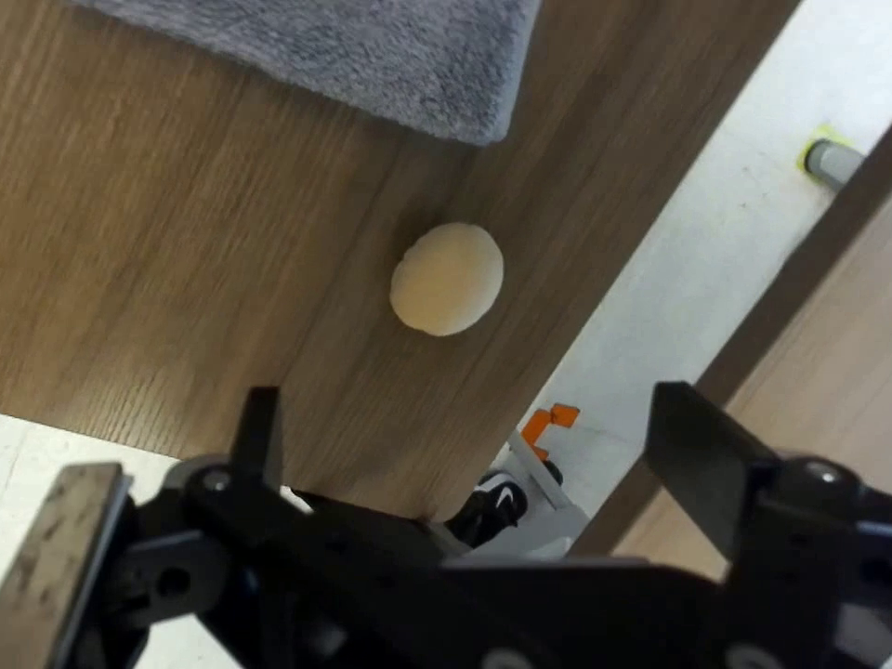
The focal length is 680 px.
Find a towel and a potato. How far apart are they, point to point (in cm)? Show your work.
Towel: at (391, 56), depth: about 26.5 cm
Potato: at (447, 280), depth: about 30.3 cm
Difference across the image: about 8.8 cm
Depth difference = 30.3 - 26.5 = 3.8 cm
Straight-line distance = sqrt(difference across the image^2 + depth difference^2) = sqrt(8.8^2 + 3.8^2) = 9.6 cm
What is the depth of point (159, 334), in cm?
30.7
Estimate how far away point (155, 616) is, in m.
0.106
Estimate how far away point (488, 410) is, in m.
0.376
